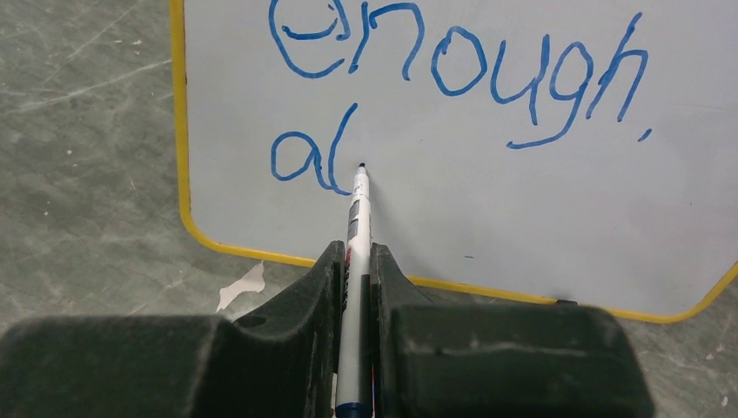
Checking the spot at (197, 150) against the spot at (682, 317), the farther from the camera turns out to be the spot at (682, 317).
Straight-line distance, the spot at (632, 279) to the spot at (286, 176): 9.0 inches.
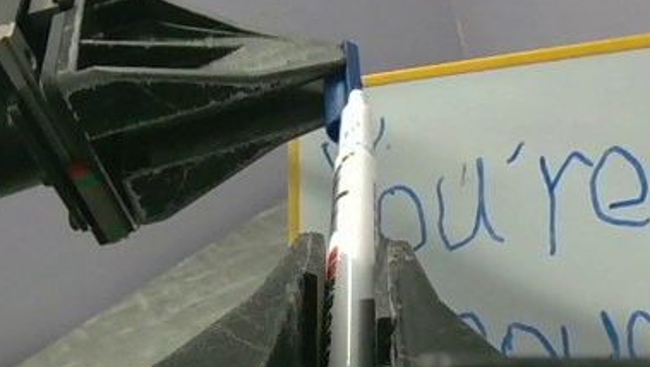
Checking the spot at (292, 211) against the spot at (592, 211), the farther from the camera turns out to be the spot at (292, 211).
Straight-line distance, the spot at (554, 259) to the spot at (393, 54): 25.8 inches.
